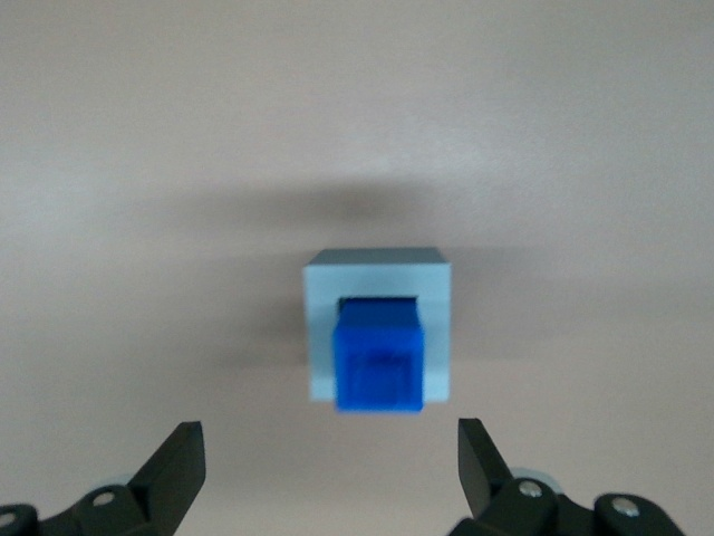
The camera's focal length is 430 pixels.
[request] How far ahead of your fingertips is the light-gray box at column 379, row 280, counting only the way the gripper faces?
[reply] Around 12.1 cm to go.
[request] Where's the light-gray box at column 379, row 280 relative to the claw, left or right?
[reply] For the light-gray box at column 379, row 280, it's right.
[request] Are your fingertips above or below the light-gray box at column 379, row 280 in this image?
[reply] The fingertips appear below the light-gray box at column 379, row 280 in the image.
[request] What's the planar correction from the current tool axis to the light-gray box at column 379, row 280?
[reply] Move the gripper 2.0 cm to the right and 3.1 cm up.
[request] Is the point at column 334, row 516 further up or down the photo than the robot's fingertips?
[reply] The point at column 334, row 516 is further down in the photo.
